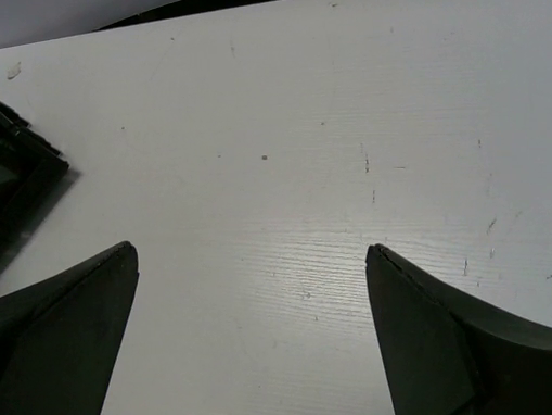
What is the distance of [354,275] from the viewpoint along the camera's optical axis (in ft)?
1.31

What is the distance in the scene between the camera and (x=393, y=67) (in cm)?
45.4

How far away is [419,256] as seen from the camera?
0.39 m

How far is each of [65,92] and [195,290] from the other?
0.37 meters

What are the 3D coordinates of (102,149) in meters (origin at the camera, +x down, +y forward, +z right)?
(-0.076, 0.547, -0.226)

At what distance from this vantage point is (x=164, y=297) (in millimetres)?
453

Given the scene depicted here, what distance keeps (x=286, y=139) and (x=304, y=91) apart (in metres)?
0.06

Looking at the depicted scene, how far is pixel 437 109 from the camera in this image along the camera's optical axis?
42.5 centimetres

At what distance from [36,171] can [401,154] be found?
42.5 centimetres

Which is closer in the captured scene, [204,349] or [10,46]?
[204,349]

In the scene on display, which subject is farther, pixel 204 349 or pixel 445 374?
pixel 204 349

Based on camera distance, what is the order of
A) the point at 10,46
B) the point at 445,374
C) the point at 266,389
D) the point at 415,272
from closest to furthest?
the point at 445,374 → the point at 415,272 → the point at 266,389 → the point at 10,46

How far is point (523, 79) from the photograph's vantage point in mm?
408

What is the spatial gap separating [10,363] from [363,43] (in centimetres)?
47.5

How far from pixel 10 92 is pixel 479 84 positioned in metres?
0.66

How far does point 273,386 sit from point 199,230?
17.8 cm

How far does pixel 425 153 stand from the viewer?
16.32 inches

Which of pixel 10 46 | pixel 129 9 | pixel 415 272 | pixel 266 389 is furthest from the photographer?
pixel 10 46

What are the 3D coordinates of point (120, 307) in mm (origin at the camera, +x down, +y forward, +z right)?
(32, 133, -49)

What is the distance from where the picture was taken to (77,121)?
57.8 cm

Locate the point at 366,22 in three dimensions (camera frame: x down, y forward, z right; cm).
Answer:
(-21.1, 48.3, 10.3)

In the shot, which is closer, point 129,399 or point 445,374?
point 445,374

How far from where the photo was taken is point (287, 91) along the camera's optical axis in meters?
0.49
